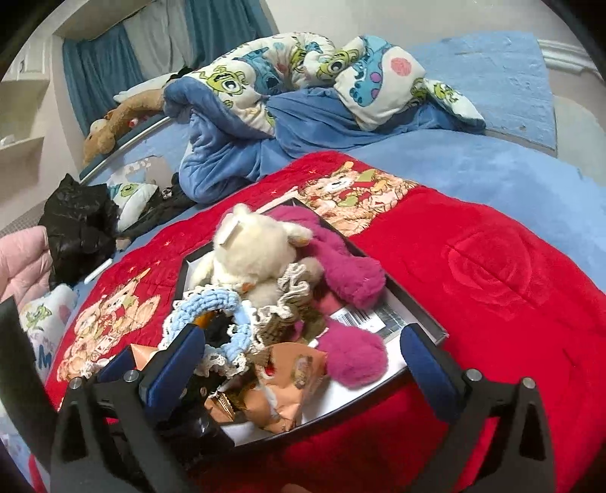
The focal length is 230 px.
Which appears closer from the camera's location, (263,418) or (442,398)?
(442,398)

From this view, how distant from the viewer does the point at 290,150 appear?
0.746 metres

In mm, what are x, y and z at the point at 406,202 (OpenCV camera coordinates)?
(150, -78, 302)

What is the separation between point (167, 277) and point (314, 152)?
560 mm

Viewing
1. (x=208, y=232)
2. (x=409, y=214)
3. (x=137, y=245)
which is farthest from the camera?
(x=137, y=245)

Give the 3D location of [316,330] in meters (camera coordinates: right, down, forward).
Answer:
(0.010, 0.050, 0.156)

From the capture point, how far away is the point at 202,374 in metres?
0.108

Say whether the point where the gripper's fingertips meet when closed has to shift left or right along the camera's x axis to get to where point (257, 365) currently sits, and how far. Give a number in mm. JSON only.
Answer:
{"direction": "left", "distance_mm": 28}

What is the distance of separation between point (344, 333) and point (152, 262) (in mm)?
565

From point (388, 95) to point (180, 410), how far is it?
89.1 cm

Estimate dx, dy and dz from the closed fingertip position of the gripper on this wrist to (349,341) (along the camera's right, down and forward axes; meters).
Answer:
(0.030, 0.018, 0.013)

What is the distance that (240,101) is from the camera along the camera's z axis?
0.652m

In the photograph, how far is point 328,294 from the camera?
0.215 meters

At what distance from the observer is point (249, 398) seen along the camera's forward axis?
0.127m

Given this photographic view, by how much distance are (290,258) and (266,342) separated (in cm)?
6.4

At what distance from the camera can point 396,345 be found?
15.3cm

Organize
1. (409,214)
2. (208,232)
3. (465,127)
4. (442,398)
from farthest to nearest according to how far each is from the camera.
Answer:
(465,127), (208,232), (409,214), (442,398)

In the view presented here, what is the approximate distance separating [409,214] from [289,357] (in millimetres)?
239

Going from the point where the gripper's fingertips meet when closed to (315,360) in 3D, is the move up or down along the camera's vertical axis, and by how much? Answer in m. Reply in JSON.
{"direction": "down", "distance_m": 0.026}

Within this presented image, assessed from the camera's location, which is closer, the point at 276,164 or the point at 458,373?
the point at 458,373

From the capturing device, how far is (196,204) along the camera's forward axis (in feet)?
2.897

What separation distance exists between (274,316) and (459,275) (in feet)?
0.548

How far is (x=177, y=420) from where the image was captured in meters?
0.073

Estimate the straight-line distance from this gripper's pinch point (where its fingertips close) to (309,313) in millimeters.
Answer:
33

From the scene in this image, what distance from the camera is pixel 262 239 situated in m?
0.154

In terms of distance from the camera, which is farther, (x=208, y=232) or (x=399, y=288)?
(x=208, y=232)

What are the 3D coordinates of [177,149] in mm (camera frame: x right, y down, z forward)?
(-687, -592, 1050)
